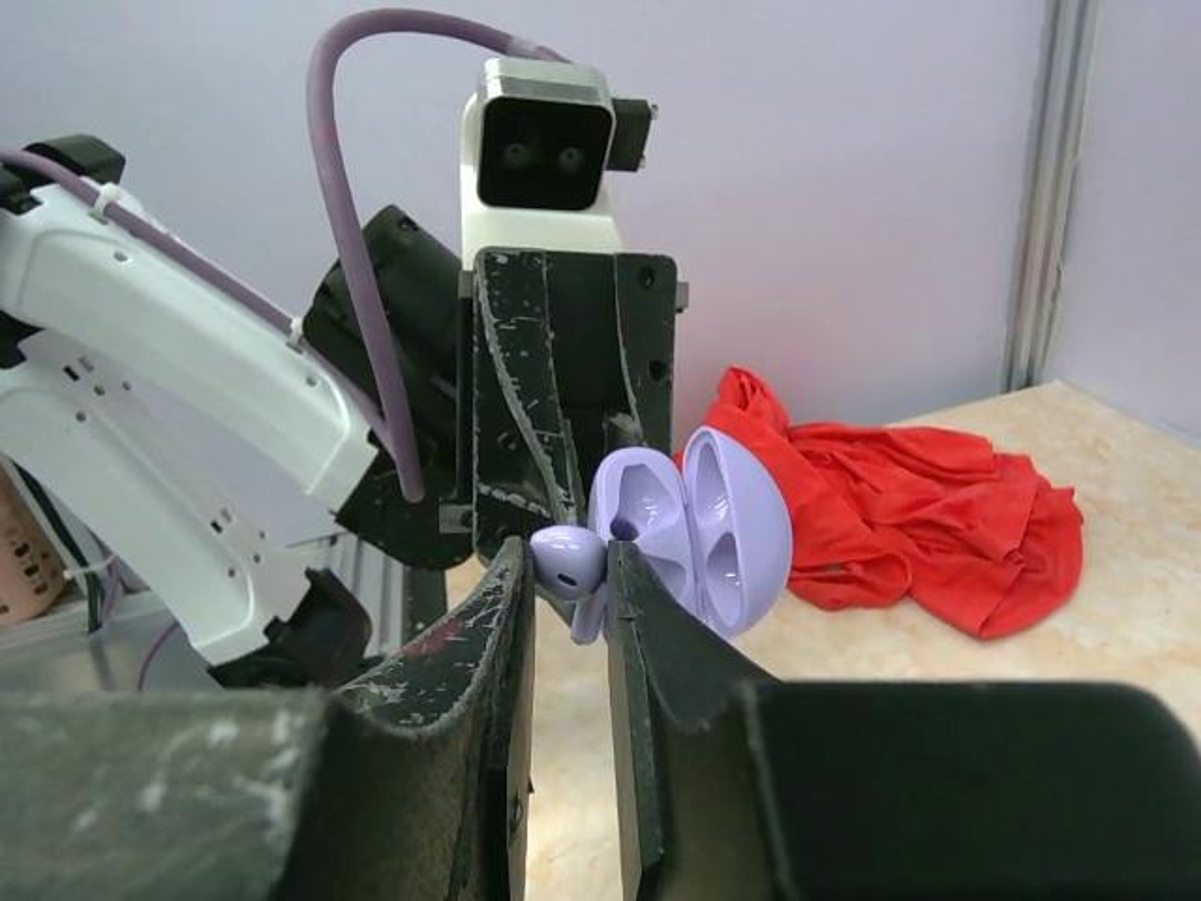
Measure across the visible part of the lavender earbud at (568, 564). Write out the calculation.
True size ~ 1.4 cm
Edge pixels: (568, 526), (568, 599)
Size in pixels = 599 - 526 = 73 px
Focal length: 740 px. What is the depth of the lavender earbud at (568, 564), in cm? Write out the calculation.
Depth = focal length * true size / size in pixels = 740 * 1.4 / 73 = 14.2 cm
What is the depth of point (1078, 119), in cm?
71.7
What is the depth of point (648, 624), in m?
0.10
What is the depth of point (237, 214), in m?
0.61
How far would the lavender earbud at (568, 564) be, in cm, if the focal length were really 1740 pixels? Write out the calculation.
Depth = focal length * true size / size in pixels = 1740 * 1.4 / 73 = 33.4 cm
